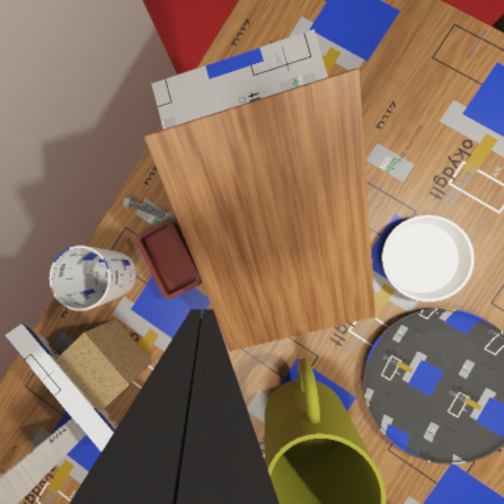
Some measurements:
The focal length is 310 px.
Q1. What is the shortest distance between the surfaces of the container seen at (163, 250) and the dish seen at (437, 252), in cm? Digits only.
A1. 18.1

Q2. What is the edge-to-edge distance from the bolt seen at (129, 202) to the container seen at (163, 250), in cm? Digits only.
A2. 0.7

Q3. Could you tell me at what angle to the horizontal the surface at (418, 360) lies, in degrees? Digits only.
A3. 0

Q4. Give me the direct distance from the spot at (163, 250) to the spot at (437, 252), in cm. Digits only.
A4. 27.9

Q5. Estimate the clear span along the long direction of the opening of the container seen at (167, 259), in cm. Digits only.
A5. 6.7

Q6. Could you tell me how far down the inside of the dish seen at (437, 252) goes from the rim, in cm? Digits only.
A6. 1.2

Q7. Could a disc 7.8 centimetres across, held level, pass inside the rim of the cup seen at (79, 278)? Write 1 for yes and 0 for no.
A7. 0

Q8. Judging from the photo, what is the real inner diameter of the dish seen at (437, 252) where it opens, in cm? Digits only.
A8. 7.8

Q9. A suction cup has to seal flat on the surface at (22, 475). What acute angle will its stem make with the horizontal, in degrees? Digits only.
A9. 0

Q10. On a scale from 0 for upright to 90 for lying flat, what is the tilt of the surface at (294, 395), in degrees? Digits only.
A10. 0

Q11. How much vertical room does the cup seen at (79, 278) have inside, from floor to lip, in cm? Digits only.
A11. 6.4

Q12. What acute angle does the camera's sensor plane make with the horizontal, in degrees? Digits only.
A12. 2

